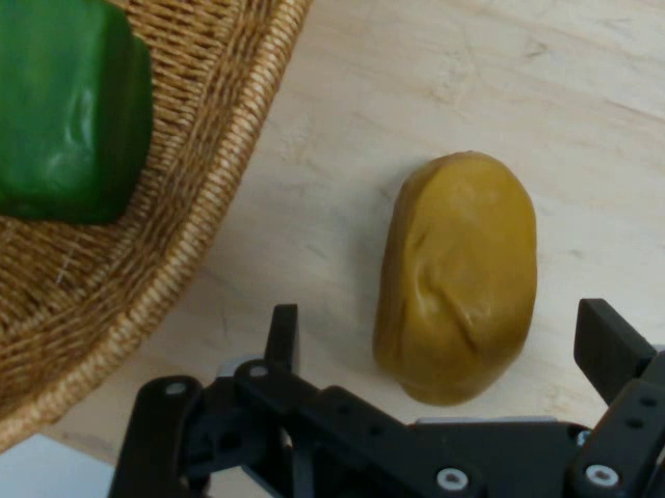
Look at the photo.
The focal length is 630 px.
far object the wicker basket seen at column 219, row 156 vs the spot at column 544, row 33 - The spot at column 544, row 33.
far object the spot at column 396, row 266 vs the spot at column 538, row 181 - The spot at column 538, row 181.
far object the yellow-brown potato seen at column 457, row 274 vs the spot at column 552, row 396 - The spot at column 552, row 396.
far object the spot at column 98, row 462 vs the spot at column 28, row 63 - The spot at column 98, row 462.
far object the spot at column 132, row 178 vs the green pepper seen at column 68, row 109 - The spot at column 132, row 178.
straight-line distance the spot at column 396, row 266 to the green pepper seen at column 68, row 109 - 12.6 cm.
